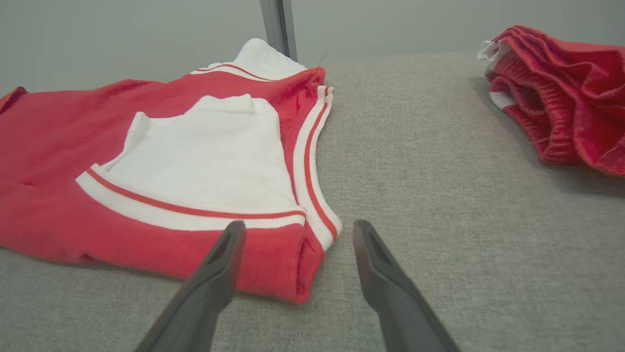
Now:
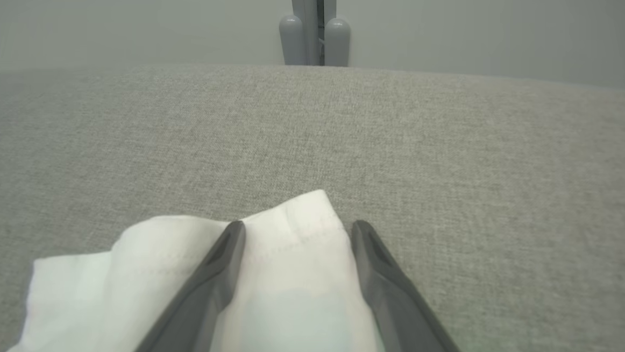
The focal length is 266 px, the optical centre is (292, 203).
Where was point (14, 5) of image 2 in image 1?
[74, 76]
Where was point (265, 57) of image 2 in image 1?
hidden
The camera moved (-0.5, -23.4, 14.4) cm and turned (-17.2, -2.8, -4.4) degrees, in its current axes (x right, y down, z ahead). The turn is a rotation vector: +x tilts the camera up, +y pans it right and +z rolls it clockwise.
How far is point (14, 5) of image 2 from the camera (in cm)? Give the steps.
Same point in image 1: (74, 76)
Lens distortion: too large to triangulate
Depth: about 50.2 cm
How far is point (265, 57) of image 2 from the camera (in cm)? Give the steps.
Same point in image 1: hidden, so can't triangulate
Depth: about 50.1 cm
